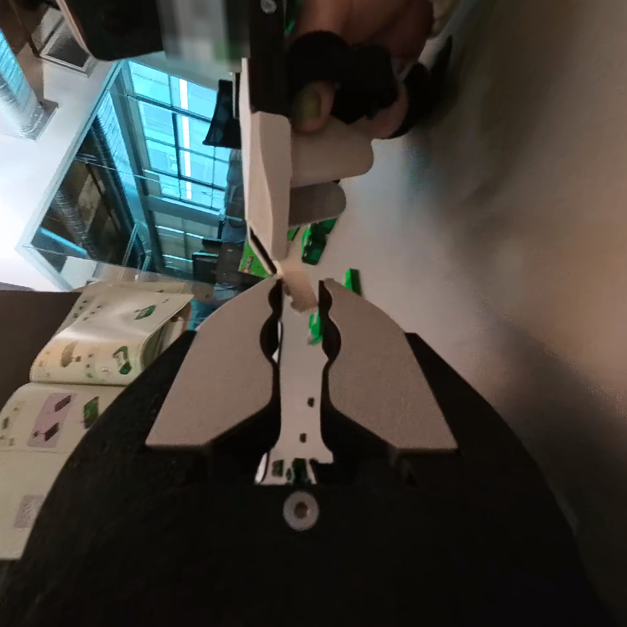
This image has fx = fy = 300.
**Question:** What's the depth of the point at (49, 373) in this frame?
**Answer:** About 40.7 centimetres.

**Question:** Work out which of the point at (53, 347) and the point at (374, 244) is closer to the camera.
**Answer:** The point at (374, 244).

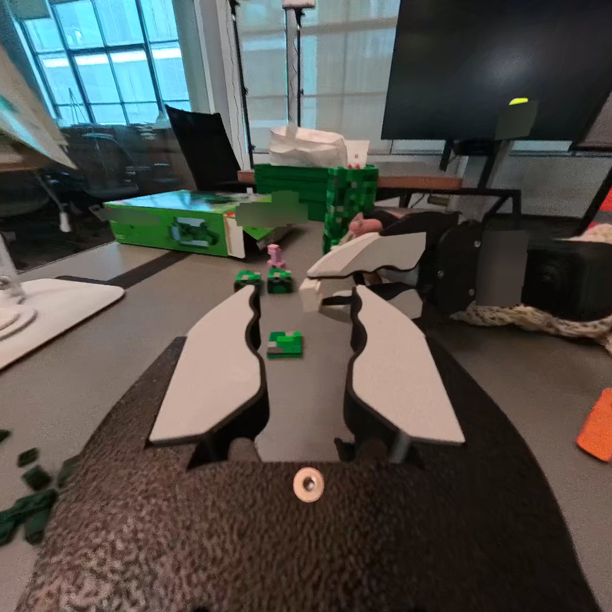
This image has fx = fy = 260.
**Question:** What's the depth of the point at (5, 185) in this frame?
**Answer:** About 213.3 centimetres.

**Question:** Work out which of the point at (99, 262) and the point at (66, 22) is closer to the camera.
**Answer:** The point at (99, 262).

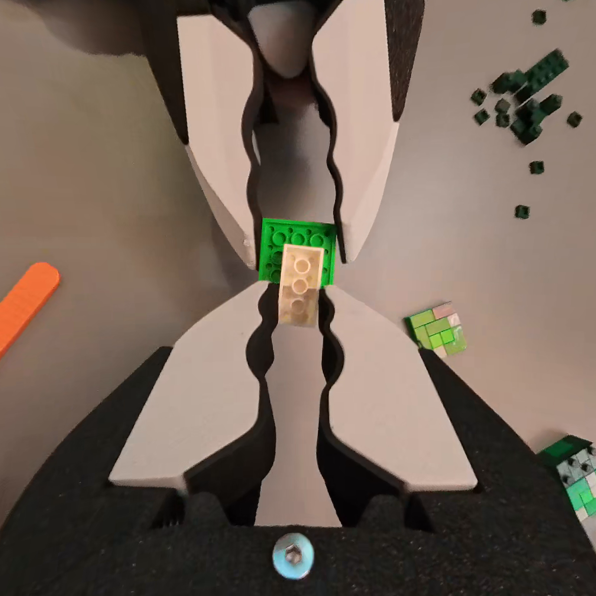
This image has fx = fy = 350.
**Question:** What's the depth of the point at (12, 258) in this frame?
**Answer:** About 18.9 centimetres.

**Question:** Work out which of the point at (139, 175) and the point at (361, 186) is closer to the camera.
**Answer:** The point at (361, 186).

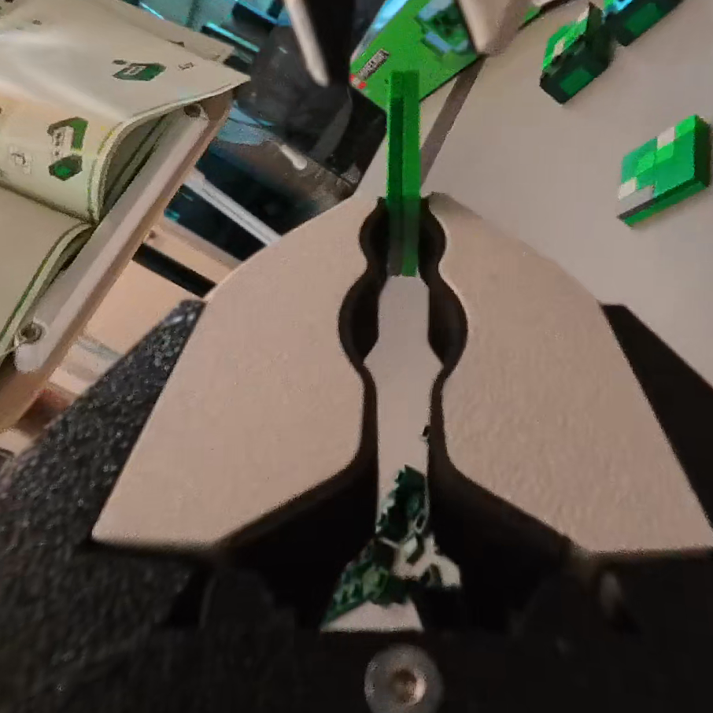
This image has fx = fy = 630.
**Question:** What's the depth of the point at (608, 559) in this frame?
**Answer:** About 6.6 centimetres.

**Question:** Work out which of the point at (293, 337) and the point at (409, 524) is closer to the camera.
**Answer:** The point at (293, 337).

